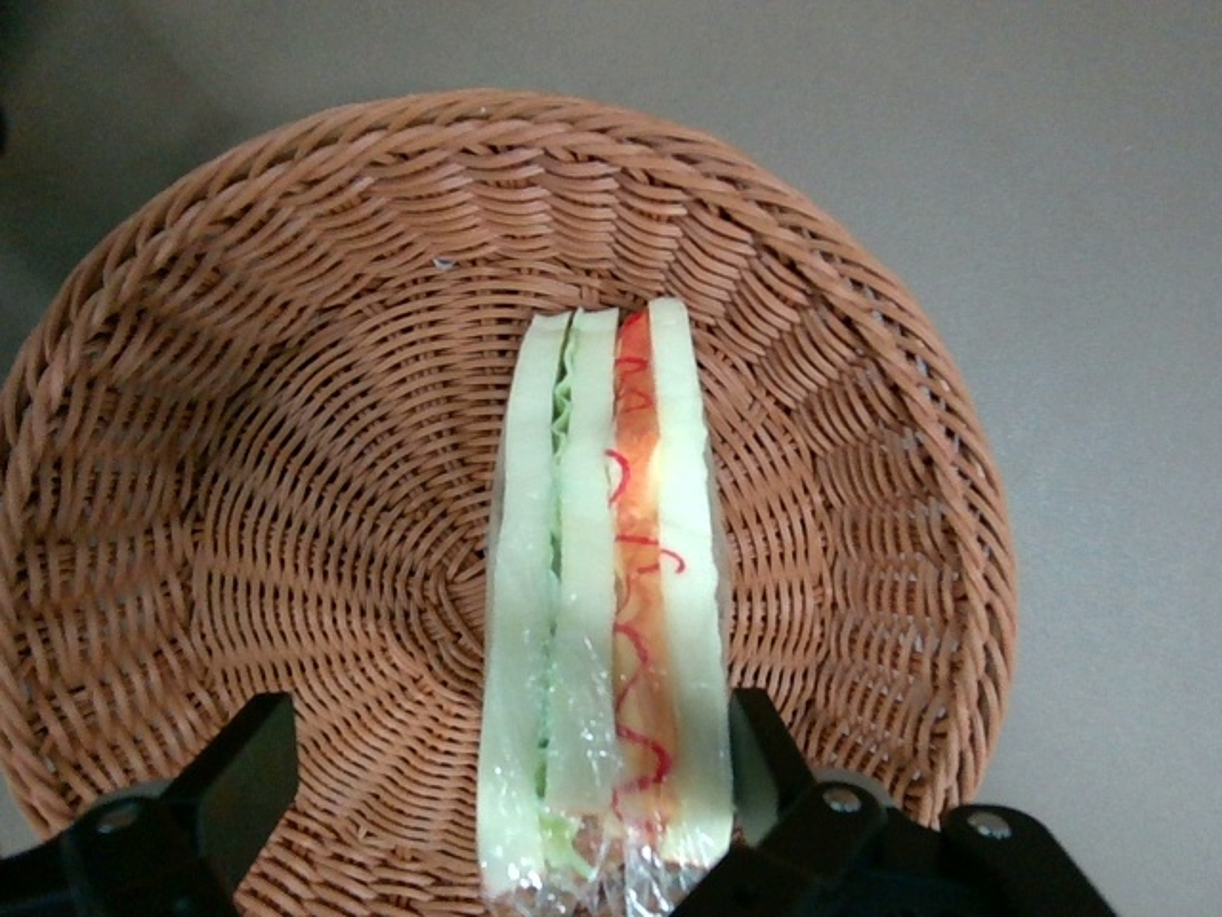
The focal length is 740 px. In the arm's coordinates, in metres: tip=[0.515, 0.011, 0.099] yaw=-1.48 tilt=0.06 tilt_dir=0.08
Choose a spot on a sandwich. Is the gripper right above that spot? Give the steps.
Sandwich: pixel (613, 633)
Where the gripper would land: (561, 705)
Offset right in the picture: about 0.012 m
Offset up in the picture: about 0.018 m
Picture right, in the arm's axes = (cos(yaw), sin(yaw)) = (cos(-1.48), sin(-1.48)) = (0.091, -0.996)
Picture up, in the arm's axes = (-sin(yaw), cos(yaw)) = (0.996, 0.091)
Move = offset right * picture right + offset up * picture up = 0.012 * (0.091, -0.996) + 0.018 * (0.996, 0.091) = (0.019, -0.010) m
New position = tip + move = (0.515, 0.011) + (0.019, -0.010) = (0.534, 0.001) m
Length of the move = sqrt(0.019^2 + (-0.010)^2) = 0.021 m
Lined up (within 0.02 m)? 0.021 >= 0.02, so no
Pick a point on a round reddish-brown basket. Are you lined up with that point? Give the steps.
Round reddish-brown basket: pixel (287, 421)
Where the gripper would land: (561, 705)
Offset right in the picture: about -0.093 m
Offset up in the picture: about 0.060 m
Picture right, in the arm's axes = (cos(yaw), sin(yaw)) = (cos(-1.48), sin(-1.48)) = (0.091, -0.996)
Picture up, in the arm's axes = (-sin(yaw), cos(yaw)) = (0.996, 0.091)
Move = offset right * picture right + offset up * picture up = -0.093 * (0.091, -0.996) + 0.060 * (0.996, 0.091) = (0.051, 0.098) m
New position = tip + move = (0.515, 0.011) + (0.051, 0.098) = (0.566, 0.109) m
Length of the move = sqrt(0.051^2 + 0.098^2) = 0.110 m
Lined up (within 0.02 m)? 0.110 >= 0.02, so no
